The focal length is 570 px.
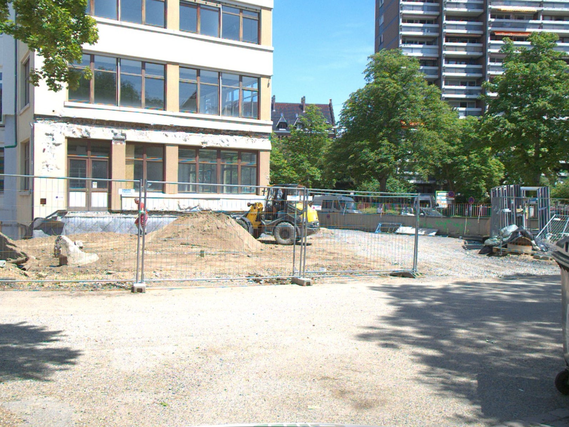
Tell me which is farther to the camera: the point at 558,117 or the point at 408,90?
the point at 408,90

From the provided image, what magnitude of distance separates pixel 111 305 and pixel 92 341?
260 centimetres

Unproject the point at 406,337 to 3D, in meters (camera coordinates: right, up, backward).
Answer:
(1.52, -1.48, -7.21)

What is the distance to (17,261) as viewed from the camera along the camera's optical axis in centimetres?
1397

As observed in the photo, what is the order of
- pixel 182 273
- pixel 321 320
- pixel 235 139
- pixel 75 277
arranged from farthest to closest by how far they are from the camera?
1. pixel 235 139
2. pixel 182 273
3. pixel 75 277
4. pixel 321 320

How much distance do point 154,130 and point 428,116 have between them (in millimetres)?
21453

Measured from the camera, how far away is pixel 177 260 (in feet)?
54.7

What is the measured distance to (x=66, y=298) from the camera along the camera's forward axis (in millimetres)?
9798

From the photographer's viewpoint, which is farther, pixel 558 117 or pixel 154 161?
pixel 558 117

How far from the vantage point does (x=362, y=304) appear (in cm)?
992

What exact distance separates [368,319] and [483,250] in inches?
570

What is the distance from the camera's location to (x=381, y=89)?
42610mm

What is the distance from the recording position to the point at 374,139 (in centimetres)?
4308

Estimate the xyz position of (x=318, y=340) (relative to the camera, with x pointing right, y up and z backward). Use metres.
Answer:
(0.42, -1.49, -7.05)

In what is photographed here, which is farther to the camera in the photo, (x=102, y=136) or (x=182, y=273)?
(x=102, y=136)

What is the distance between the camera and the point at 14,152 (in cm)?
3248

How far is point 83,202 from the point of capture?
2888 cm

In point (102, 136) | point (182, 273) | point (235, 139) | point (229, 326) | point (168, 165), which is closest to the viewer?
point (229, 326)

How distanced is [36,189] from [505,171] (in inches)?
2160

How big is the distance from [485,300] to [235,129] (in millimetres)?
24162

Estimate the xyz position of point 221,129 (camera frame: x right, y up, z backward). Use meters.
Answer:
(-3.60, 4.56, -32.56)

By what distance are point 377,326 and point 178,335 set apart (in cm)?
278

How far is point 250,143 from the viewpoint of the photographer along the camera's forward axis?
33553mm
